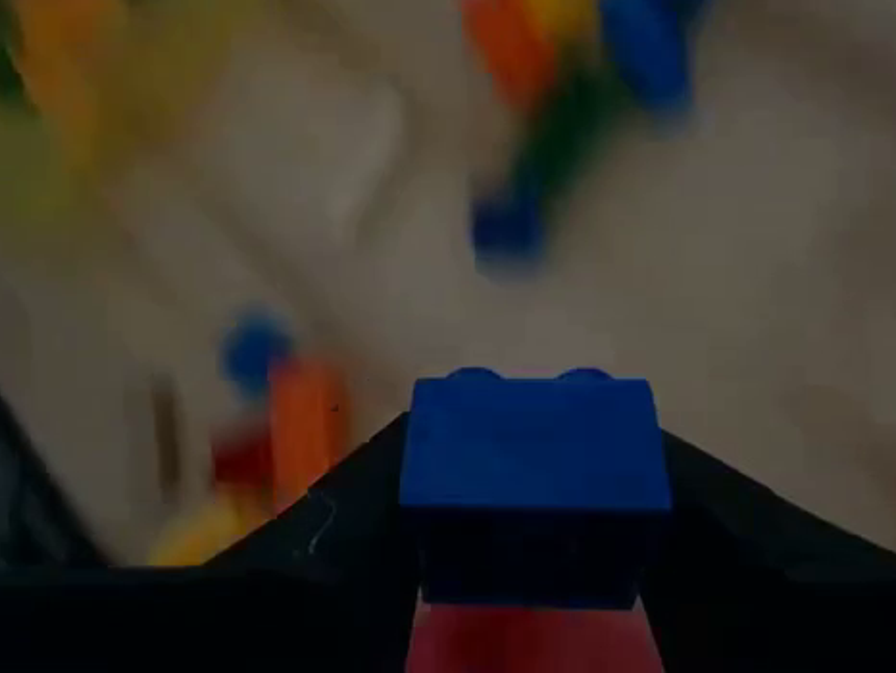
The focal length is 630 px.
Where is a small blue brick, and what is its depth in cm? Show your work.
Pixel: (535, 489)
Edge pixels: (400, 488), (668, 488)
Apparent span = 668 − 400 = 268 px
Real span ≈ 3.3 cm
Depth = focal length × real span ÷ apparent span = 630 × 3.3 ÷ 268 = 7.8 cm
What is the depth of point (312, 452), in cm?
31.6
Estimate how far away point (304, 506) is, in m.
0.071
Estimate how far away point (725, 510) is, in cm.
7.1
